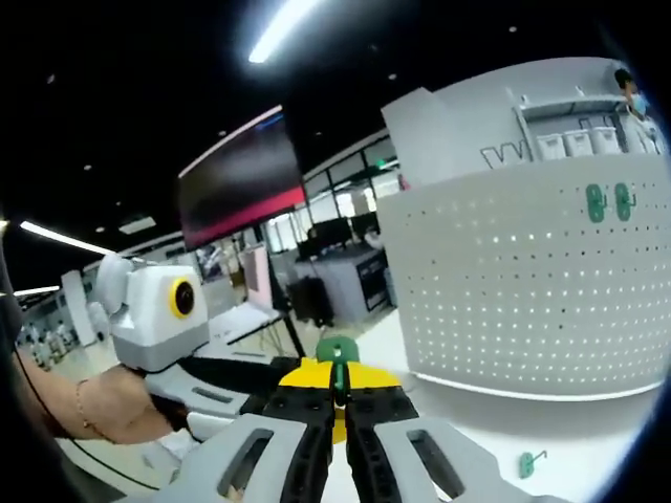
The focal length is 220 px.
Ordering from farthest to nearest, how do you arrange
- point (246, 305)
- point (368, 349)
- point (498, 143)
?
point (498, 143), point (246, 305), point (368, 349)

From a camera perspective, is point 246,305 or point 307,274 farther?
point 307,274

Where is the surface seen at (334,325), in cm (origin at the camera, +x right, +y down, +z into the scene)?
(-5.7, 80.3, 262.5)

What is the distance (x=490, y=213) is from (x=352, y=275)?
2240mm

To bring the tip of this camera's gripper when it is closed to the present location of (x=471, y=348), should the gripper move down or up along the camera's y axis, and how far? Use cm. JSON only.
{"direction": "down", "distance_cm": 9.3}

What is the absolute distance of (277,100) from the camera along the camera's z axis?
2.026 m

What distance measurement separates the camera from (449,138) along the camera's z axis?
2.147 metres

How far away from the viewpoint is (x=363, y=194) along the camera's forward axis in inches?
166.31

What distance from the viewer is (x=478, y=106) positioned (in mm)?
1786

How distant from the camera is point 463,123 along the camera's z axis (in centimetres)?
202.2

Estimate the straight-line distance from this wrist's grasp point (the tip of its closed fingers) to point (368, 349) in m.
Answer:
0.496

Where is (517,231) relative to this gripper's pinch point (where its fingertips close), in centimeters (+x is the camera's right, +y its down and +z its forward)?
(21.1, -9.1, 8.4)

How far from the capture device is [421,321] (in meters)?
0.368

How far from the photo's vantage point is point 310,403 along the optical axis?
66 mm

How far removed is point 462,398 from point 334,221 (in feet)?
10.035

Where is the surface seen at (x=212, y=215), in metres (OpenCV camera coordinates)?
(-0.458, -0.159, 0.697)

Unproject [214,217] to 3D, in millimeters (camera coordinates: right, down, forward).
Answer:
(-447, -150, 695)

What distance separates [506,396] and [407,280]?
29.9cm

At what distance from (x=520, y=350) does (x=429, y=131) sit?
279.9 cm

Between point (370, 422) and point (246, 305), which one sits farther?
point (246, 305)

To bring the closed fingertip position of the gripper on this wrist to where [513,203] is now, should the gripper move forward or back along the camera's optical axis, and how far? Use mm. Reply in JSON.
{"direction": "forward", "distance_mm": 79}

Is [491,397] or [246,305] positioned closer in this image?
[491,397]

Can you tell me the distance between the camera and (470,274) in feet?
0.915

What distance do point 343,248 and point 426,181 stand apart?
1.492m

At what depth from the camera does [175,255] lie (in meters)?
5.085

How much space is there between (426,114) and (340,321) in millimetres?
2870

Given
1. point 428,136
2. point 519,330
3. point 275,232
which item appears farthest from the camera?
point 275,232
